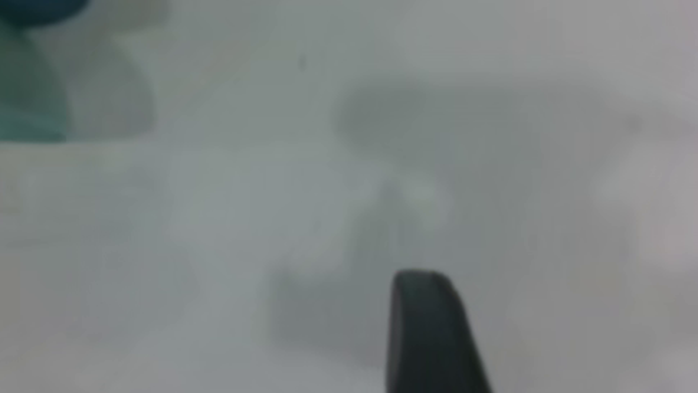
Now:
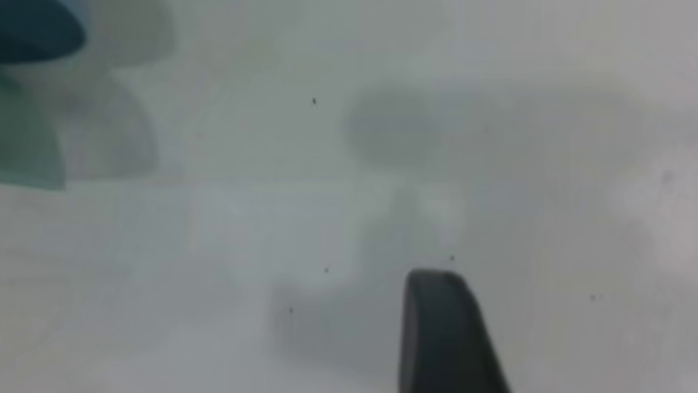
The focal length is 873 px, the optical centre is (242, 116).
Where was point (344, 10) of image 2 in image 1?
out of view
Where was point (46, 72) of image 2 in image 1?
[49, 39]
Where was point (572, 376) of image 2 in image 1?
[552, 313]
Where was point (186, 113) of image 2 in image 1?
[183, 75]
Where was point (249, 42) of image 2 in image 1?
[242, 6]
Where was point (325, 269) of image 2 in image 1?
[319, 219]
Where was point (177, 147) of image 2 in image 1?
[176, 107]
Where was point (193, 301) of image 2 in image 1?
[194, 252]
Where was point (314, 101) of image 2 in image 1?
[305, 61]
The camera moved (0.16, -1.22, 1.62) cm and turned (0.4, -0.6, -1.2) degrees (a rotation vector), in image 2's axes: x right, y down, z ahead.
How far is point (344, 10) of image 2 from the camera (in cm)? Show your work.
In image 1: out of view, so can't triangulate
Estimated depth ≈ 30.7 cm
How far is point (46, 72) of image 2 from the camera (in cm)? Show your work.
In image 1: (49, 39)
Lens distortion: small
With the camera's turn undone = (49, 39) rotated by (-0.4, 0.6, 1.2) degrees = (60, 41)
Parallax in y = 41 − 72 = -31 px
Pixels from centre = 41 − 116 = -75 px
Depth = (focal length × move down − pixels from centre × move ahead) / parallax = (873 × (-1.22) − (-75) × 1.62) / (-31) = (-1065.06 − (-121.5)) / (-31) = -943.56 / (-31) = 30.4 cm
